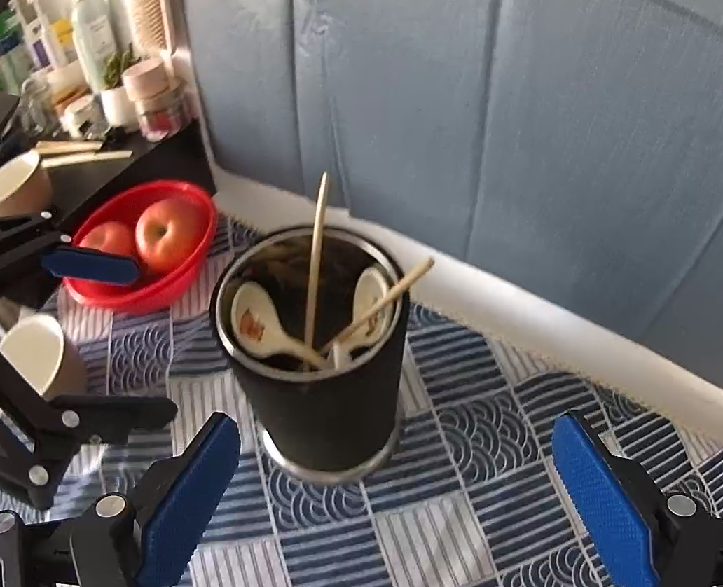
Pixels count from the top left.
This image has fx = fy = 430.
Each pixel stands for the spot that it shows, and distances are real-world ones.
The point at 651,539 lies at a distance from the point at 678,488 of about 35 centimeters.
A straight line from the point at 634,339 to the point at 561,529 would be 20 centimeters long.
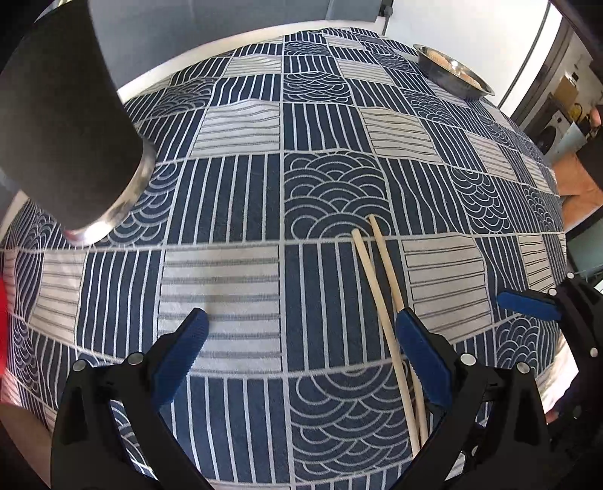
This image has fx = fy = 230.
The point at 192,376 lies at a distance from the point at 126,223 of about 11 centimeters.
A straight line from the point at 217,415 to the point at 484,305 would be 19 centimeters long.
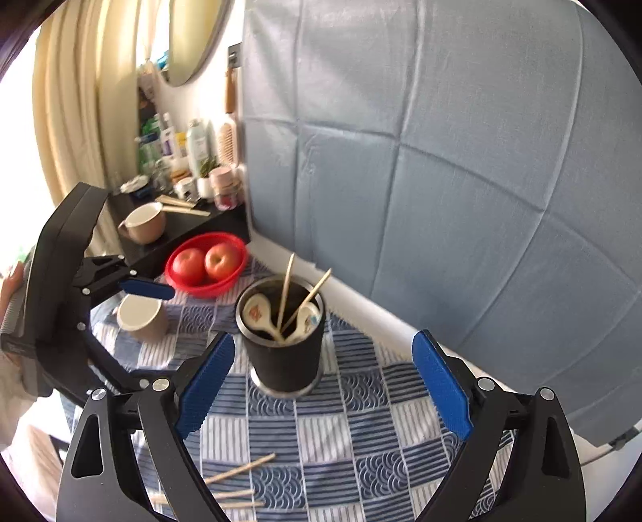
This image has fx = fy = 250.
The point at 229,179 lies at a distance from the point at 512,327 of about 67 centimeters.
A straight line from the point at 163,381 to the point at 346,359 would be 36 centimeters long.
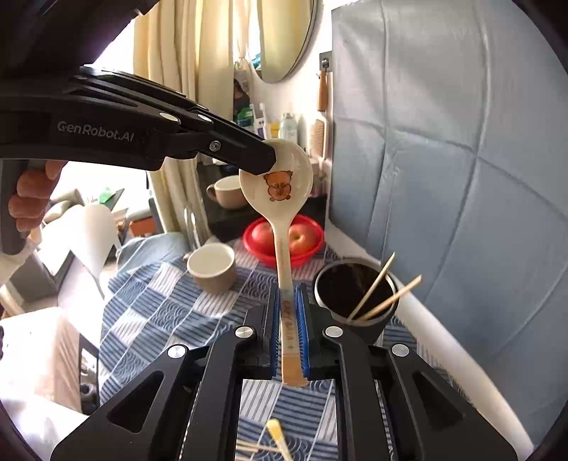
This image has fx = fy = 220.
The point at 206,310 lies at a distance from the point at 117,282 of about 29 centimeters.
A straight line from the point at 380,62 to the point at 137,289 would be 72 centimeters long.
